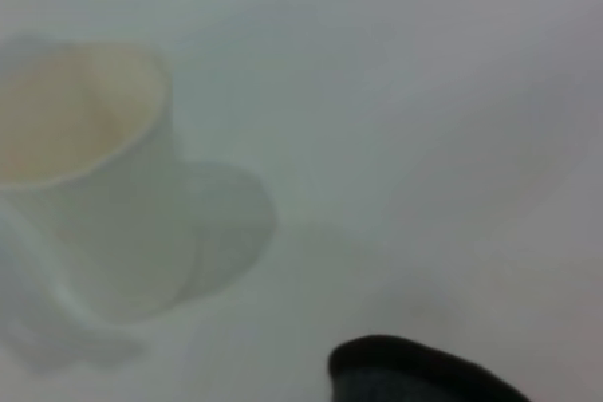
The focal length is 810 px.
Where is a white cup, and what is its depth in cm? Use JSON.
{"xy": [101, 220], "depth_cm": 25.5}
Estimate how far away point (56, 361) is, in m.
0.30
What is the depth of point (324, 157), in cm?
33.5
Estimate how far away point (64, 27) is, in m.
0.45
